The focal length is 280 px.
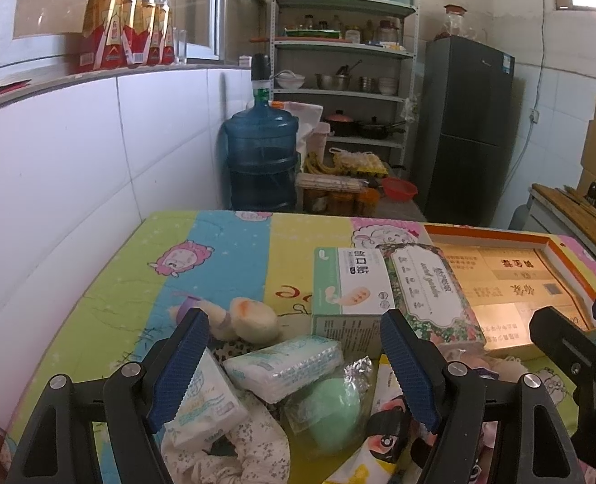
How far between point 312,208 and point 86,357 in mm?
931

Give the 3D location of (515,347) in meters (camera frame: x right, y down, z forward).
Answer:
(0.208, 0.102, 0.192)

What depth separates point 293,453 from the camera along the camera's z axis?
16.5cm

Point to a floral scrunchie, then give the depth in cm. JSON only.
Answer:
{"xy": [228, 467], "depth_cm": 13.3}

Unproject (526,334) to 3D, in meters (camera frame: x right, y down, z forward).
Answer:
(0.272, 0.112, 0.236)

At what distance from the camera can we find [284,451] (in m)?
0.141

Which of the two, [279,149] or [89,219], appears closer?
[89,219]

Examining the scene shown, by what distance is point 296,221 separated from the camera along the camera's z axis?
44.7 centimetres

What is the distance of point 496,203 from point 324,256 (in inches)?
91.56

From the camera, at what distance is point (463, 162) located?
1.705 m

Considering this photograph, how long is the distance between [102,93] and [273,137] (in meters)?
0.662

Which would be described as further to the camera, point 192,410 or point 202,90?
point 202,90

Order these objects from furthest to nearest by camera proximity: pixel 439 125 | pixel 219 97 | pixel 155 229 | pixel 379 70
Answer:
1. pixel 379 70
2. pixel 439 125
3. pixel 219 97
4. pixel 155 229

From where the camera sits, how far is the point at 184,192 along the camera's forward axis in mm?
659

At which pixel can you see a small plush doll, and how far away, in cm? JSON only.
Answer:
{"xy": [251, 318], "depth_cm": 21.6}

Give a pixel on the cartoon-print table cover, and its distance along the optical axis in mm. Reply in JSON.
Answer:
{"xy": [220, 254], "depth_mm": 367}

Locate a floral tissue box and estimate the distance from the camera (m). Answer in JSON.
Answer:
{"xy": [432, 290], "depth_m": 0.231}

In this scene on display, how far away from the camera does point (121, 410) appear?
0.169 feet

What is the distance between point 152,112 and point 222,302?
417mm

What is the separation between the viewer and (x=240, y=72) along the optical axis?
1.037 meters

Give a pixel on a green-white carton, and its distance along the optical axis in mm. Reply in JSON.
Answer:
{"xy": [351, 285], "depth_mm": 227}

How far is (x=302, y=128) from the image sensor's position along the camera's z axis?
1.277 m

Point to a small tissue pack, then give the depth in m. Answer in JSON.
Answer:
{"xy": [204, 408], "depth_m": 0.149}
